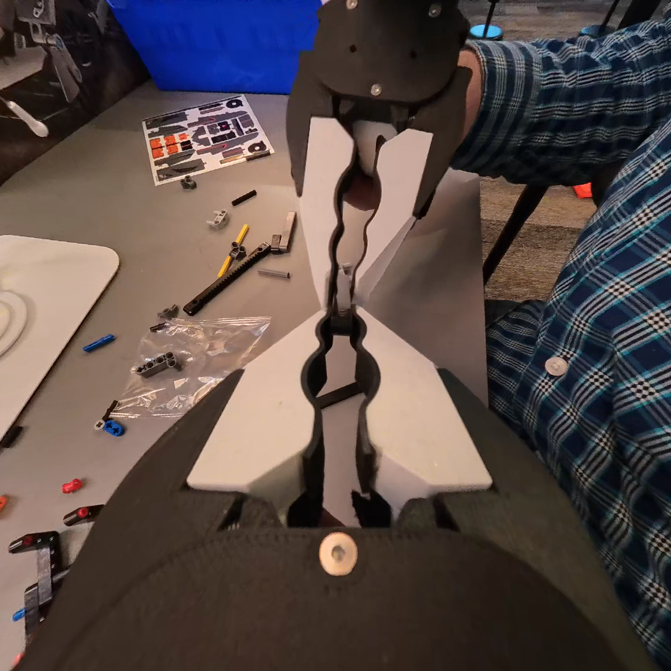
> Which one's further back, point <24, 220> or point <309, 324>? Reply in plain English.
Between point <24, 220> and point <309, 324>, the more distant from the lens is point <24, 220>.
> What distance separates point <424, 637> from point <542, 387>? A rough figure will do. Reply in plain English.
Point <542, 387> lies at a distance from point <424, 637> of about 7 inches.
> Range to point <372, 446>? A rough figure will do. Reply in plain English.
Looking through the camera, point <372, 446> is about 3 inches away.
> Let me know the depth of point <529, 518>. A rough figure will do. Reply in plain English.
Point <529, 518> has a depth from the camera of 2 inches.
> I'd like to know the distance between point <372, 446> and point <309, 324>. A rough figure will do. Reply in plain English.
As the crow flies, point <372, 446> to point <309, 324> is 2 inches.
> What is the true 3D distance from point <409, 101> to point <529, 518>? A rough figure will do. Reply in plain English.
The estimated distance from point <529, 518> to point <409, 101> is 7 inches.
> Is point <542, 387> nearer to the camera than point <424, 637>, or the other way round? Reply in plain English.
Out of point <424, 637> and point <542, 387>, closest to the camera is point <424, 637>.
